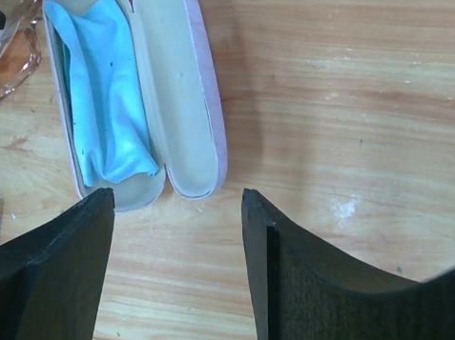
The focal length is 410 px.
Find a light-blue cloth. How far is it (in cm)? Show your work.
Location: (111, 129)
Endpoints: (85, 13), (122, 180)
Apparent size = √((122 − 85)² + (180 − 13)²) = 171 px
Actual size ≈ 11.9 cm
Distance from the camera = focal length × actual size / apparent size = 410 × 11.9 / 171 = 28.5 cm
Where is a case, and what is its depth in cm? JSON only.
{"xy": [164, 14], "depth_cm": 27.2}
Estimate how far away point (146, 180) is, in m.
0.28
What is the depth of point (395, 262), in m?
0.25
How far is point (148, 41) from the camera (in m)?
0.28
